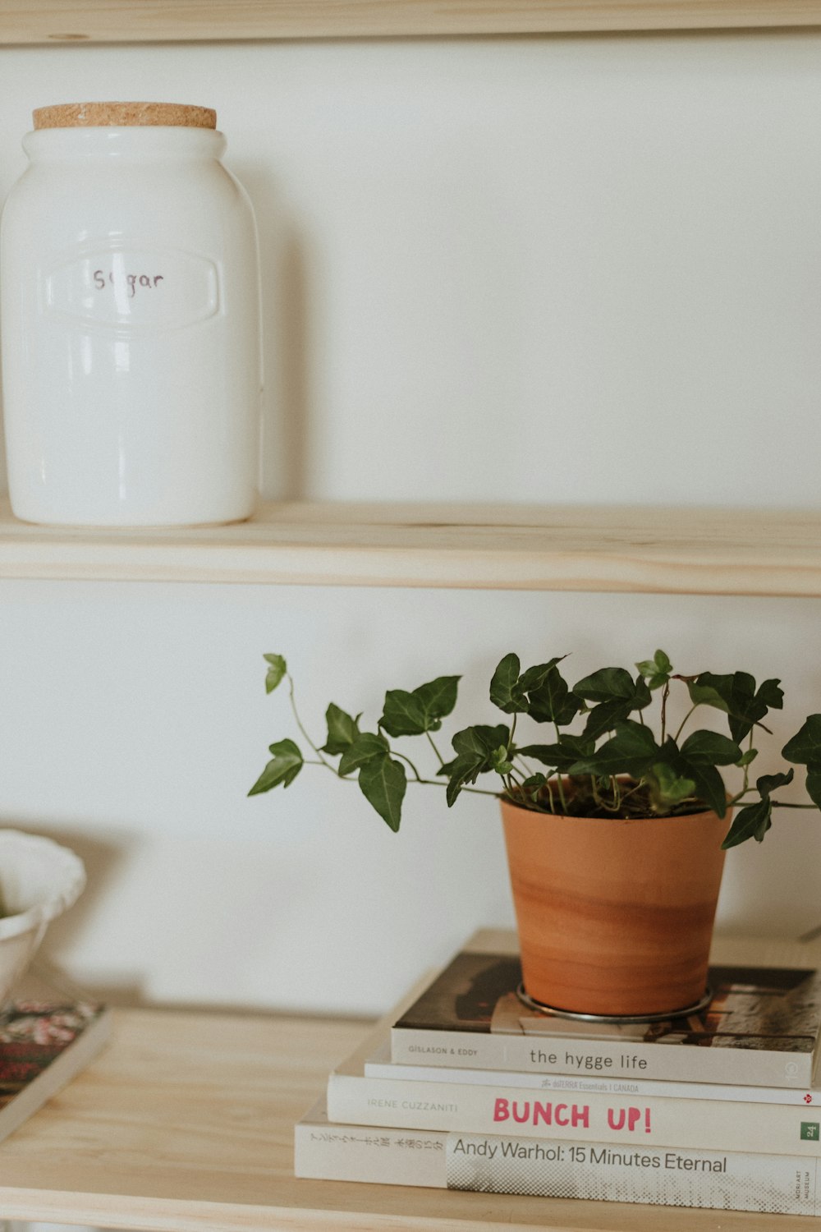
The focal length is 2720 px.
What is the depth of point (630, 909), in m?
1.543
